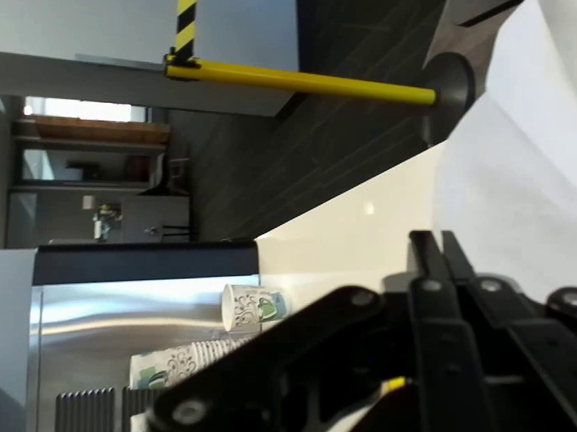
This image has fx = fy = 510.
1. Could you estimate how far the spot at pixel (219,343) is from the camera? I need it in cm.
About 105 centimetres.
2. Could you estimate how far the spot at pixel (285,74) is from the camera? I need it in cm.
About 170 centimetres.
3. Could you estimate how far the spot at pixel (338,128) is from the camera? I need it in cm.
About 303 centimetres.
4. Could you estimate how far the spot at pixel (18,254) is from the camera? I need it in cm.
About 148 centimetres.
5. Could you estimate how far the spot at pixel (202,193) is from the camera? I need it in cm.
About 702 centimetres.
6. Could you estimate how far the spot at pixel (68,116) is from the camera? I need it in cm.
About 739 centimetres.
